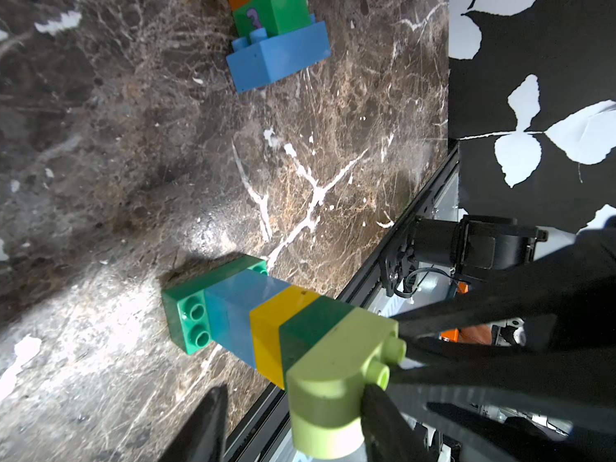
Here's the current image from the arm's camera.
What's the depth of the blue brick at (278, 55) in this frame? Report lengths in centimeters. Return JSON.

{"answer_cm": 15.5}

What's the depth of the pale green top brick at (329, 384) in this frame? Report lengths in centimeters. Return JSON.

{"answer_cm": 8.8}

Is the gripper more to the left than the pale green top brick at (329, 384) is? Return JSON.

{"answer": true}

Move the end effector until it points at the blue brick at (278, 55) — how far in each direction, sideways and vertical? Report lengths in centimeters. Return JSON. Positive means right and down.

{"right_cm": -0.7, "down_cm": -10.4}

